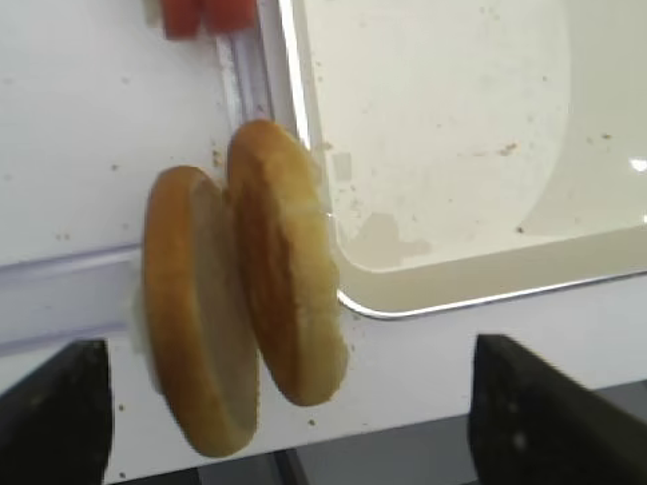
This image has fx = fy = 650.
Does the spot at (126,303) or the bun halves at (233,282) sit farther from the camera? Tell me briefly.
The spot at (126,303) is further away.

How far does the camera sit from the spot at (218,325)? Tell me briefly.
The camera is 17.7 cm from the spot at (218,325).

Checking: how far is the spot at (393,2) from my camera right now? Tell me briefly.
I'd say 23.5 cm.

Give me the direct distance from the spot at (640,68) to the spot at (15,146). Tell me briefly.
Roughly 23.2 cm.

